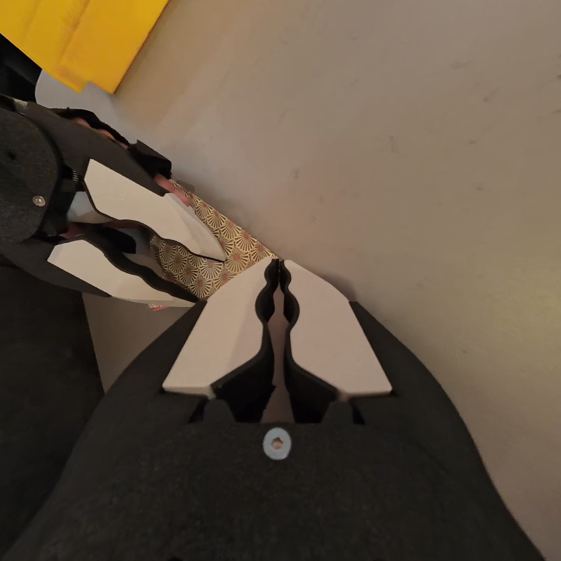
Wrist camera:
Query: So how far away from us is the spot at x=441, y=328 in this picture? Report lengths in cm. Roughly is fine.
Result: Roughly 11 cm
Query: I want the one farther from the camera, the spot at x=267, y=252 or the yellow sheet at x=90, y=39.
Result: The yellow sheet at x=90, y=39
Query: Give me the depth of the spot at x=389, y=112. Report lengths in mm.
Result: Roughly 129 mm
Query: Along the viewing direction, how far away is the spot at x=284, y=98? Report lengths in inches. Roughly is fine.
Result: Roughly 6 in
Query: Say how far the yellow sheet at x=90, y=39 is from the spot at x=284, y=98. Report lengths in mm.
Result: Roughly 243 mm
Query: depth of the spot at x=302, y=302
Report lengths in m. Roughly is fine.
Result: Roughly 0.09 m
